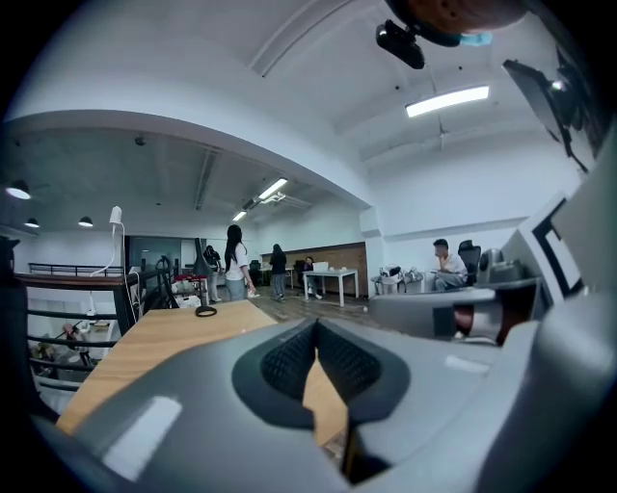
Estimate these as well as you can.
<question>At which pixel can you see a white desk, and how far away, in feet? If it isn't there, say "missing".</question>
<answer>(338, 272), 9.9 feet</answer>
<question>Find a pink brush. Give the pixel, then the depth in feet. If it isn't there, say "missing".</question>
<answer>missing</answer>
